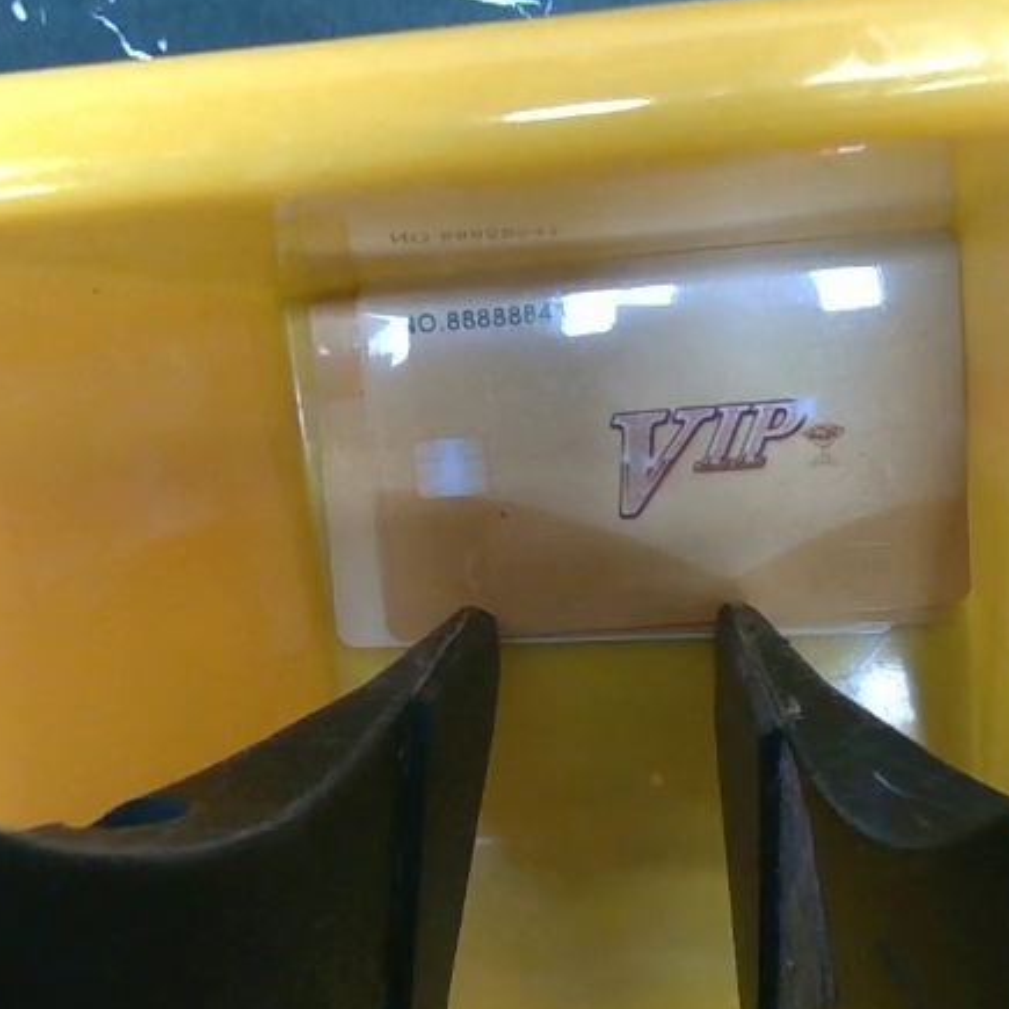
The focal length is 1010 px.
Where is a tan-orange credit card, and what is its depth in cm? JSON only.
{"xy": [632, 444], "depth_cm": 14.3}
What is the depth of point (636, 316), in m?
0.140
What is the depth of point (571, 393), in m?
0.143
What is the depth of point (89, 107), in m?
0.087
